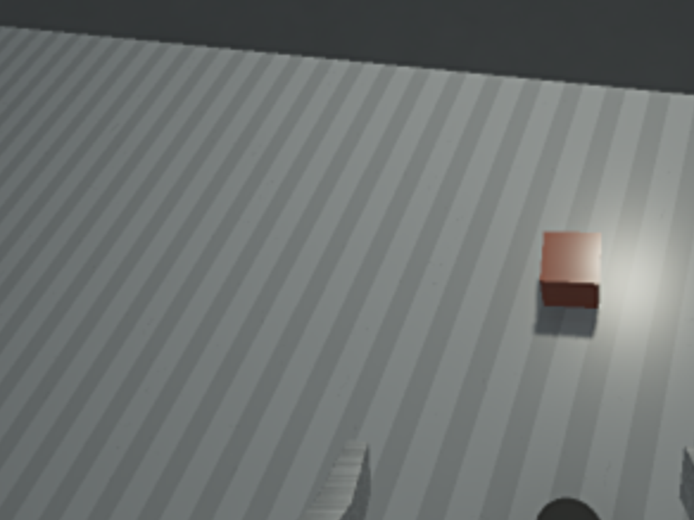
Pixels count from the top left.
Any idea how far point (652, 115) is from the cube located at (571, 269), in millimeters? 166 millimeters
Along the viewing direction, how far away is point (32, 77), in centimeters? 71.3 centimeters
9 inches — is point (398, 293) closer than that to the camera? Nope
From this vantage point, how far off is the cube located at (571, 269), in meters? 0.347 meters
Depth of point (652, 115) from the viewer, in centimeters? 42.1 centimeters
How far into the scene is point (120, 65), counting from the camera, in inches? 26.5 inches
